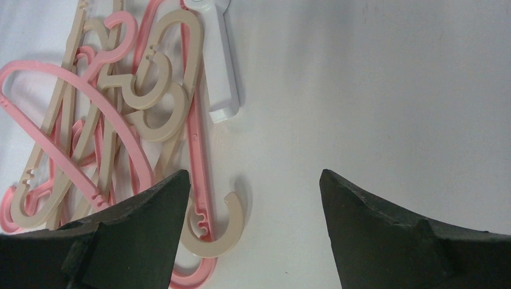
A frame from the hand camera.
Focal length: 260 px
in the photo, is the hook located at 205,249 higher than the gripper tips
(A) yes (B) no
(B) no

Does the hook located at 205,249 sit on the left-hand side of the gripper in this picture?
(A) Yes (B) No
(A) Yes

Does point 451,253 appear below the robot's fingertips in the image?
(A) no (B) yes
(B) yes

